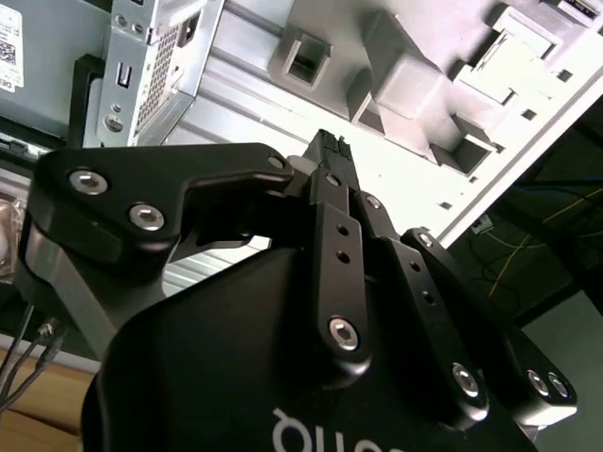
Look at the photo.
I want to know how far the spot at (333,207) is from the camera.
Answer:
around 4.3 in
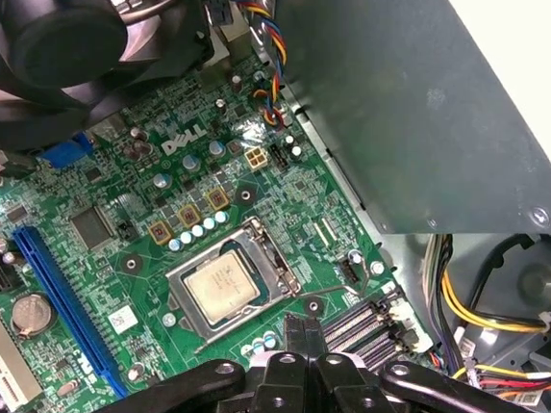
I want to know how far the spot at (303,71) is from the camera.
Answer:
around 8.0 in
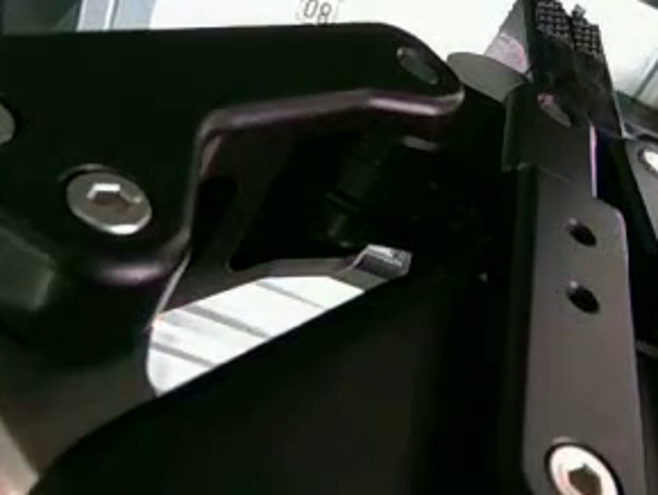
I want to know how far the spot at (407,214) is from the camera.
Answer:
around 4.6 in
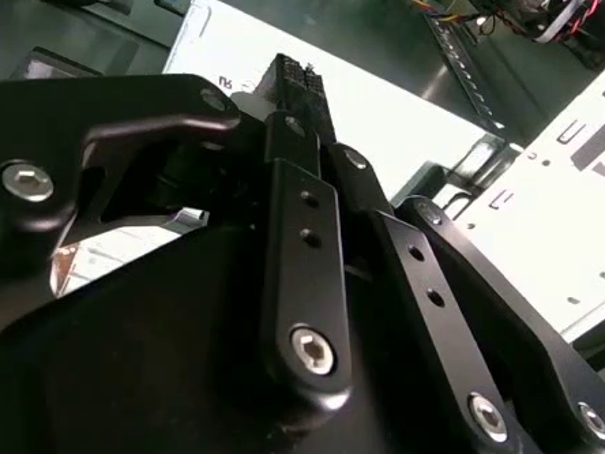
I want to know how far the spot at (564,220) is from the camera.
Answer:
around 18.8 in
